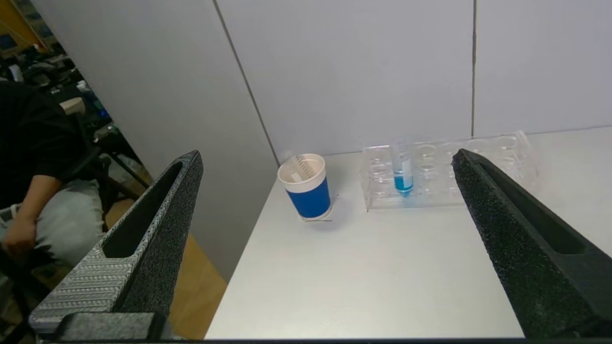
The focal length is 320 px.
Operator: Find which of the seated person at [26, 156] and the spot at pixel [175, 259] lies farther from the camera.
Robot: the seated person at [26, 156]
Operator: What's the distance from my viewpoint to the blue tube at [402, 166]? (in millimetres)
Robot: 507 millimetres
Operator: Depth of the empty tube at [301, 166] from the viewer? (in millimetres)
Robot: 564 millimetres
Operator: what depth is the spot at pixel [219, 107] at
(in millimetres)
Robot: 696 millimetres
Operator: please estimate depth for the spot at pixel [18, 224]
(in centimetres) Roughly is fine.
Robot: 120 centimetres
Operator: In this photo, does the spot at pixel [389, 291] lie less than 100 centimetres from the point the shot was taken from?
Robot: yes
